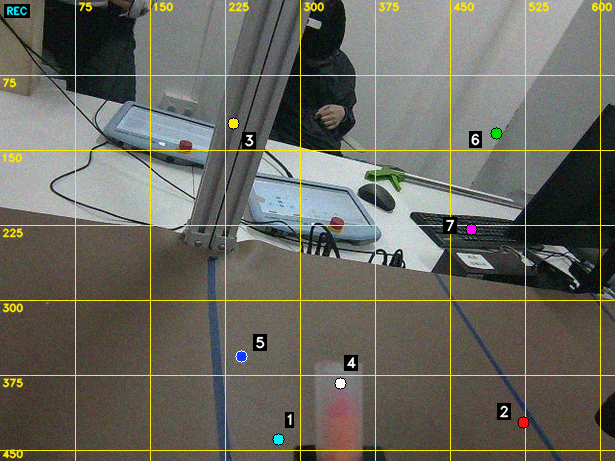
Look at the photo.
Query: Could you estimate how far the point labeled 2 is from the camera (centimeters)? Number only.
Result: 55.4
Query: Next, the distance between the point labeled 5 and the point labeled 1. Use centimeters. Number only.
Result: 9.9
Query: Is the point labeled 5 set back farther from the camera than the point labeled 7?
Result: no
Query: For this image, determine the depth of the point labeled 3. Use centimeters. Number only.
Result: 51.7
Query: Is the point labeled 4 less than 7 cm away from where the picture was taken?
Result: no
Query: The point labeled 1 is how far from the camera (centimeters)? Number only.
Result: 42.0
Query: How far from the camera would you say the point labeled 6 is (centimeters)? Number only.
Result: 223.1
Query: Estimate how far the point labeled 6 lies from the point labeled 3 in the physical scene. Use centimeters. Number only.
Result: 203.4
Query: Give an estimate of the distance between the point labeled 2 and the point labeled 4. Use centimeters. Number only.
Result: 51.8
